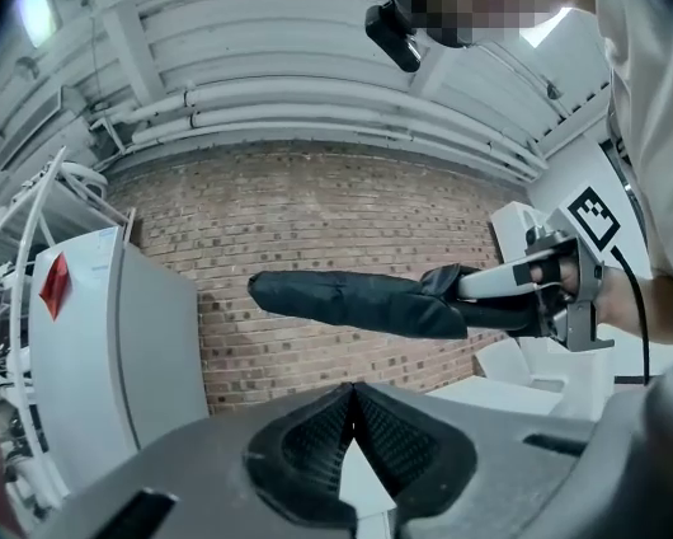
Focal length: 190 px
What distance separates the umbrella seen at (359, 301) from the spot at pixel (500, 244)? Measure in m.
1.789 m.
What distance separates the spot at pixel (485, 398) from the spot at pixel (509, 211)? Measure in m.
1.419 m.
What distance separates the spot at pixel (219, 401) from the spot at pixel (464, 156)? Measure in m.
2.763 m.
